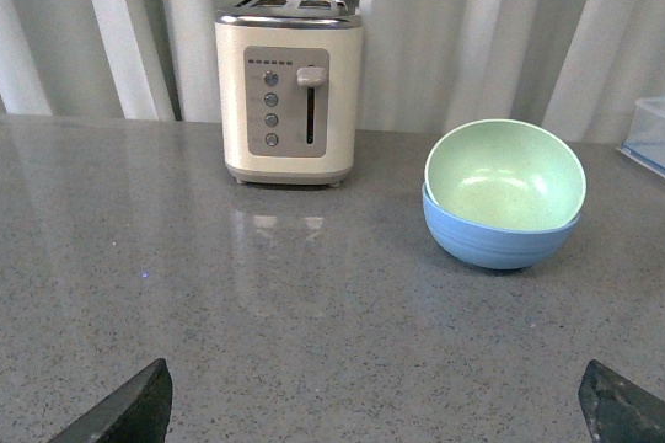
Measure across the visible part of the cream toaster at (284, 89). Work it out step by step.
Physical span ~ 14.1 cm
Opposite edges: (220, 88), (356, 92)
Span in the image = sqrt((356 - 220)**2 + (92 - 88)**2) = 136 px
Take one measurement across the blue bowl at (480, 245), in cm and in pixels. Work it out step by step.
Physical span ~ 11.0 cm
Opposite edges: (425, 221), (560, 246)
Span in the image = sqrt((560 - 425)**2 + (246 - 221)**2) = 137 px
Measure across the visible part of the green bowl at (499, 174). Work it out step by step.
Physical span ~ 13.1 cm
Opposite edges: (428, 158), (585, 190)
Span in the image = sqrt((585 - 428)**2 + (190 - 158)**2) = 160 px
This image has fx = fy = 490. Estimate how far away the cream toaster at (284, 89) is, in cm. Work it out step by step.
Distance from the camera = focal length * physical span / span in the image = 490 * 14.1 / 136 = 50.8 cm
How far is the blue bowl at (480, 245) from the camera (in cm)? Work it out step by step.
Distance from the camera = focal length * physical span / span in the image = 490 * 11.0 / 137 = 39.3 cm
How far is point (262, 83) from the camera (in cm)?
48.9
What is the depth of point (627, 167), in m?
0.68
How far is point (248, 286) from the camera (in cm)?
39.9
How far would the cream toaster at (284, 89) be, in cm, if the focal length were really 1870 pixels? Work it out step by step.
Distance from the camera = focal length * physical span / span in the image = 1870 * 14.1 / 136 = 193.9 cm
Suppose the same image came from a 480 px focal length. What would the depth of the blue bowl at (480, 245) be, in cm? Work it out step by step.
Distance from the camera = focal length * physical span / span in the image = 480 * 11.0 / 137 = 38.5 cm
